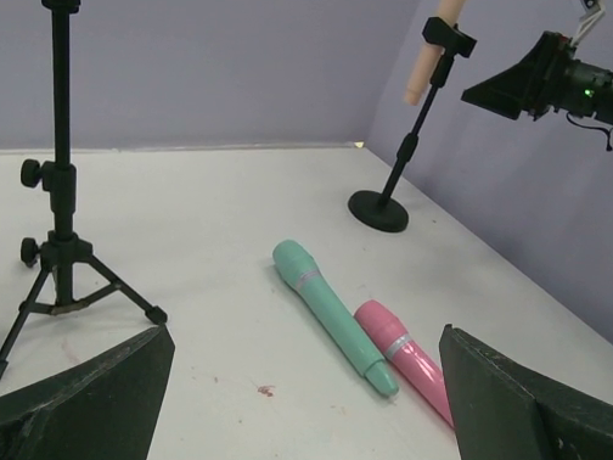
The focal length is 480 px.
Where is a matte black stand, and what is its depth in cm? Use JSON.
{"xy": [377, 209], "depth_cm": 81.7}
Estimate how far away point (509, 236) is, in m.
0.888
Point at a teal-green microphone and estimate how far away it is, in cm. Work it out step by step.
Pixel: (299, 270)
Edges: (324, 328), (348, 310)
Apparent span = sqrt((348 - 324)**2 + (328 - 310)**2) = 30 px
Actual span ~ 3.3 cm
Depth = focal length * actual span / apparent span = 480 * 3.3 / 30 = 52.8 cm
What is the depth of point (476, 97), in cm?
60.3
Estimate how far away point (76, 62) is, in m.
0.629
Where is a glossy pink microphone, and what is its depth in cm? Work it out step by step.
Pixel: (388, 334)
Edges: (400, 371), (424, 351)
Apparent span = sqrt((424 - 400)**2 + (371 - 351)**2) = 31 px
Actual span ~ 3.5 cm
Depth = focal length * actual span / apparent span = 480 * 3.5 / 31 = 54.2 cm
